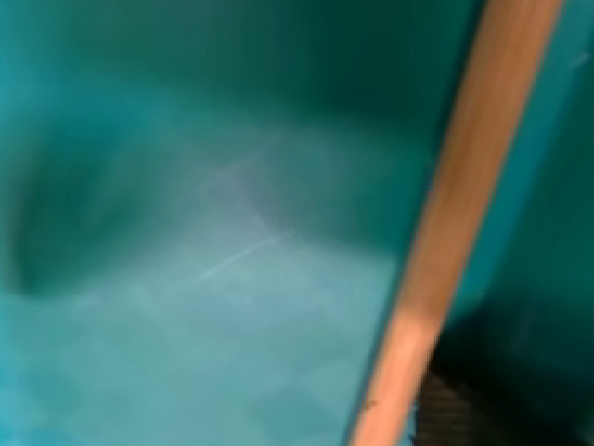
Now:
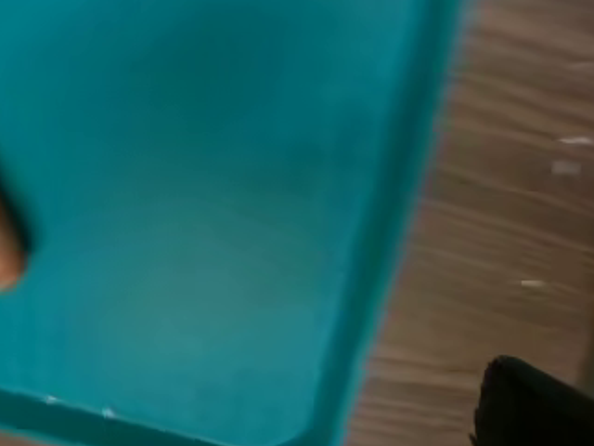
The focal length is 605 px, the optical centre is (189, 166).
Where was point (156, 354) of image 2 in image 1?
out of view
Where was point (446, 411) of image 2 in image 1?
out of view
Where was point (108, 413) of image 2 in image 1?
out of view
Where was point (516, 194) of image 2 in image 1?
out of view
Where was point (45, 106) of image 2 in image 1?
out of view
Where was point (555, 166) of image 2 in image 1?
out of view
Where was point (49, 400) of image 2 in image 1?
out of view
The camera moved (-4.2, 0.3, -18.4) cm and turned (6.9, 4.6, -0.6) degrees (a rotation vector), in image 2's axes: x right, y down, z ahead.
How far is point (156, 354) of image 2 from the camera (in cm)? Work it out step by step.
Same point in image 1: out of view, so can't triangulate
Depth ≈ 31.4 cm
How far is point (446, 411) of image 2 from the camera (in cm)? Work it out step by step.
Same point in image 1: out of view, so can't triangulate
Depth ≈ 29.8 cm
